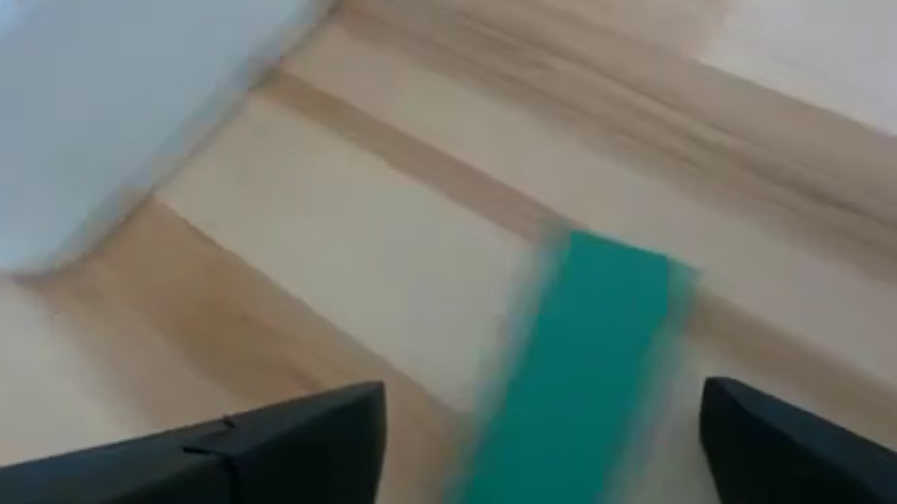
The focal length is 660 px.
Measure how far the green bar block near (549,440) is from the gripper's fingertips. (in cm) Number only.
0.6

